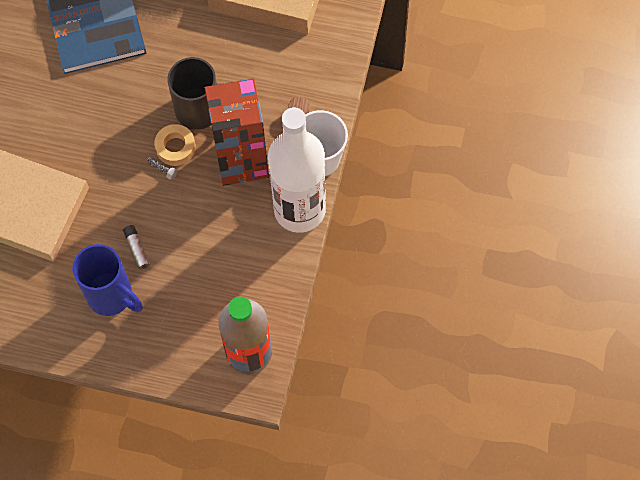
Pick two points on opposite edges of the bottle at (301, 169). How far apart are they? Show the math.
Actual span ~ 7.4 cm
Opposite edges: (269, 171), (324, 169)
Span in the image = sqrt((324 - 269)**2 + (171 - 169)**2) = 55 px
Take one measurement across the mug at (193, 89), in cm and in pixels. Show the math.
Actual span ~ 11.1 cm
Opposite edges: (186, 58), (203, 128)
Span in the image = sqrt((203 - 186)**2 + (128 - 58)**2) = 72 px
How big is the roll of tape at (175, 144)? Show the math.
Actual span ~ 5.7 cm
Opposite edges: (156, 149), (194, 140)
Span in the image = sqrt((194 - 156)**2 + (149 - 140)**2) = 39 px
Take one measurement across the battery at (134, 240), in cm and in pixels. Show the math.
Actual span ~ 6.7 cm
Opposite edges: (128, 226), (145, 267)
Span in the image = sqrt((145 - 128)**2 + (267 - 226)**2) = 44 px
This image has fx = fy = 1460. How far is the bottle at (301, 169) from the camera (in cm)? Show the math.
Distance = focal length * actual span / span in the image = 1460 * 7.4 / 55 = 196.4 cm
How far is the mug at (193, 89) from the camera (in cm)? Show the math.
Distance = focal length * actual span / span in the image = 1460 * 11.1 / 72 = 225.1 cm
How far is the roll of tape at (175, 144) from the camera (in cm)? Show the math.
Distance = focal length * actual span / span in the image = 1460 * 5.7 / 39 = 213.4 cm
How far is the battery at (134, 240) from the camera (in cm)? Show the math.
Distance = focal length * actual span / span in the image = 1460 * 6.7 / 44 = 222.3 cm
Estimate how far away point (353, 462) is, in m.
2.63
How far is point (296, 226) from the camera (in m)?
2.10
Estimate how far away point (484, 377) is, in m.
2.68
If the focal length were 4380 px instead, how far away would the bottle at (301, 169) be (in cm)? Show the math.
Distance = focal length * actual span / span in the image = 4380 * 7.4 / 55 = 589.3 cm
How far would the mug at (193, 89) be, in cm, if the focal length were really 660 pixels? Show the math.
Distance = focal length * actual span / span in the image = 660 * 11.1 / 72 = 101.8 cm
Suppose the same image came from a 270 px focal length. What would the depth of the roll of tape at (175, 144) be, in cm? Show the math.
Distance = focal length * actual span / span in the image = 270 * 5.7 / 39 = 39.5 cm
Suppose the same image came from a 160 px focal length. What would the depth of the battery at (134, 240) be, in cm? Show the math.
Distance = focal length * actual span / span in the image = 160 * 6.7 / 44 = 24.4 cm
